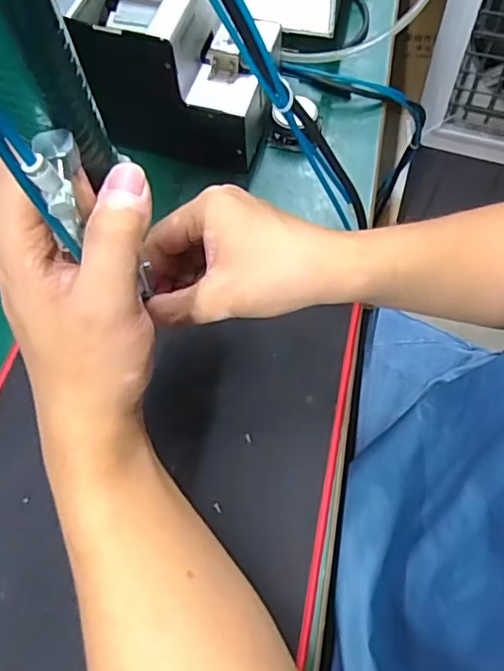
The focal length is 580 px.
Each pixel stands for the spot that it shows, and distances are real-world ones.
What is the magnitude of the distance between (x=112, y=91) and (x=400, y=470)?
38.7 cm

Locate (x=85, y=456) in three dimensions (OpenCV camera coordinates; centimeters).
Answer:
(-7.2, 5.1, 26.6)

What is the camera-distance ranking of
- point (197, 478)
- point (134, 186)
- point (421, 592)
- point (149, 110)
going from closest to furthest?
1. point (134, 186)
2. point (421, 592)
3. point (197, 478)
4. point (149, 110)

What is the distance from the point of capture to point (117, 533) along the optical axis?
10.52 inches

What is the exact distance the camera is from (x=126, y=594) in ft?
0.876

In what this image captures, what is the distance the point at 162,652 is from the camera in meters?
0.262

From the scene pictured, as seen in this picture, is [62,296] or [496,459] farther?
[496,459]

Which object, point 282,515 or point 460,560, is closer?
point 460,560

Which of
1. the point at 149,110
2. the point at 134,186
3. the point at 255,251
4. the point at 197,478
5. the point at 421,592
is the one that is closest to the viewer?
the point at 134,186

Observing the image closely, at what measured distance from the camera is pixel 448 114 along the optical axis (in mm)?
911

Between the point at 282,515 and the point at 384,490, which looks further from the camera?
the point at 384,490

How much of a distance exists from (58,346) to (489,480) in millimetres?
253

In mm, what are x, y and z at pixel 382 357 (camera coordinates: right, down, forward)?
(133, 20, 588)

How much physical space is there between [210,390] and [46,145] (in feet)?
0.875

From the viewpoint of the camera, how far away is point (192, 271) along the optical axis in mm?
404

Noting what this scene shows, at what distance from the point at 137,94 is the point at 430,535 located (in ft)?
1.325

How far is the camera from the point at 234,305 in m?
0.346

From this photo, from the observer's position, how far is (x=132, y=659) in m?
0.264

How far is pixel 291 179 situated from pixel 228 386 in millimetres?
212

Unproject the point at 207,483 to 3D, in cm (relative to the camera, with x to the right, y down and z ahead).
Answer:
(-3.0, 10.3, 43.0)

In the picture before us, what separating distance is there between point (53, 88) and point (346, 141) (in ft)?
1.274

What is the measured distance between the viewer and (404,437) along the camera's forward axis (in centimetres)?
46.5

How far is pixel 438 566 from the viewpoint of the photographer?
0.377 meters
